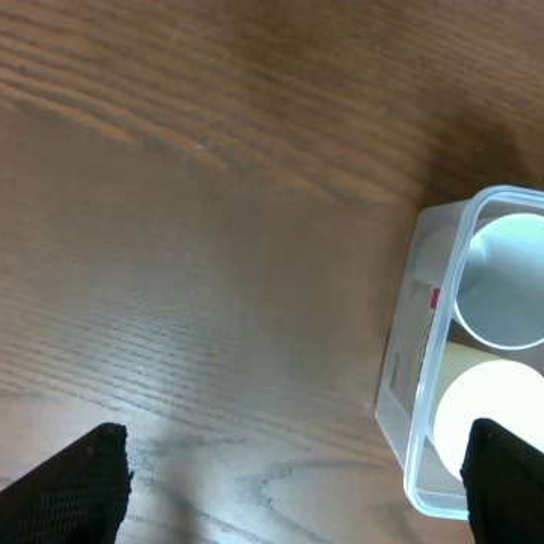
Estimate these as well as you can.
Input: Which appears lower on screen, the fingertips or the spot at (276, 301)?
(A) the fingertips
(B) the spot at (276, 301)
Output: A
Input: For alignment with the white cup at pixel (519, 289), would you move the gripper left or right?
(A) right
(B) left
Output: A
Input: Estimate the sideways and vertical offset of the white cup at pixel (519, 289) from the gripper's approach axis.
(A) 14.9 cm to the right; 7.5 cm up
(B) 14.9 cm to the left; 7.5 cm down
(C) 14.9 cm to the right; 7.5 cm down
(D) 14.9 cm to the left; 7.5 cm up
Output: C
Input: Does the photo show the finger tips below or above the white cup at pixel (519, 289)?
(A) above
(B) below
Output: B
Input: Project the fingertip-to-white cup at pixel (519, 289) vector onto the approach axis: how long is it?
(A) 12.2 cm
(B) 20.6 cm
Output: B
